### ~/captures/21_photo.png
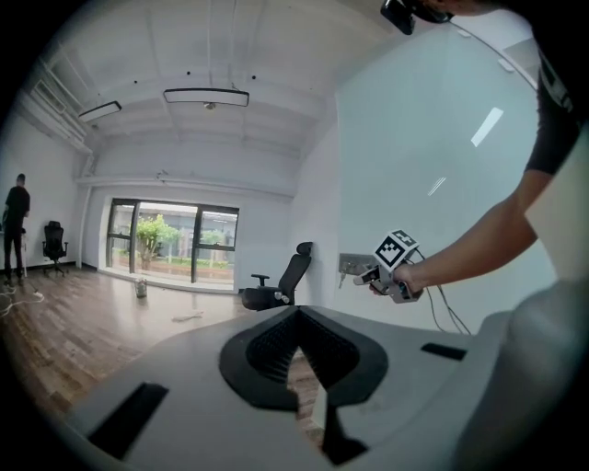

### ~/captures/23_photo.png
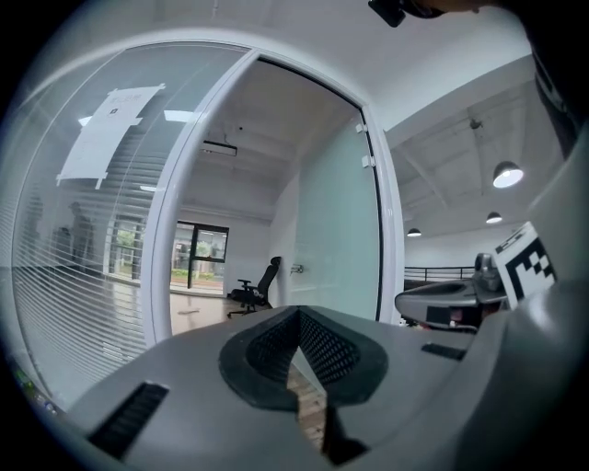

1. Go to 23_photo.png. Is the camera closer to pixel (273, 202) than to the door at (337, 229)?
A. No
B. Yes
A
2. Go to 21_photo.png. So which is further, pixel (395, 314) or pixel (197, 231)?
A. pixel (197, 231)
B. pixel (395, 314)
A
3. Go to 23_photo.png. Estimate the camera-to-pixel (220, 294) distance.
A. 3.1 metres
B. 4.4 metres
A
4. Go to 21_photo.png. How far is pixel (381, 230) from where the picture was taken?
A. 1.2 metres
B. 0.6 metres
B
